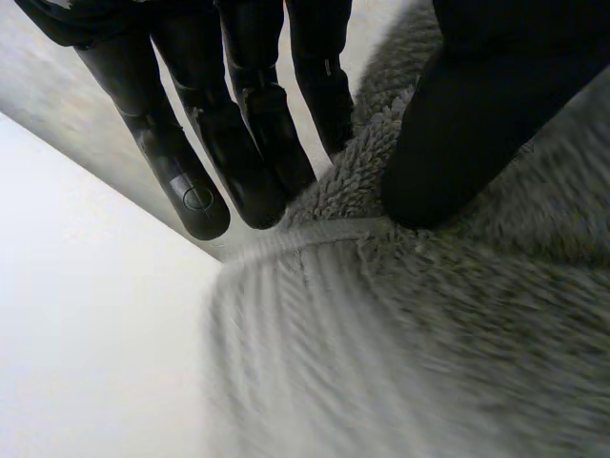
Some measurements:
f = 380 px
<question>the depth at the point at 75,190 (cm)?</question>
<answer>50.5</answer>
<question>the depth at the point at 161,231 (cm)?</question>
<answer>48.5</answer>
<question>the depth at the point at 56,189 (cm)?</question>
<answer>50.2</answer>
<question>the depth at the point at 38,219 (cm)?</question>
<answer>47.6</answer>
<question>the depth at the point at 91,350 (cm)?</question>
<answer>41.0</answer>
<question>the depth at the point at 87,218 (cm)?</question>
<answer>48.6</answer>
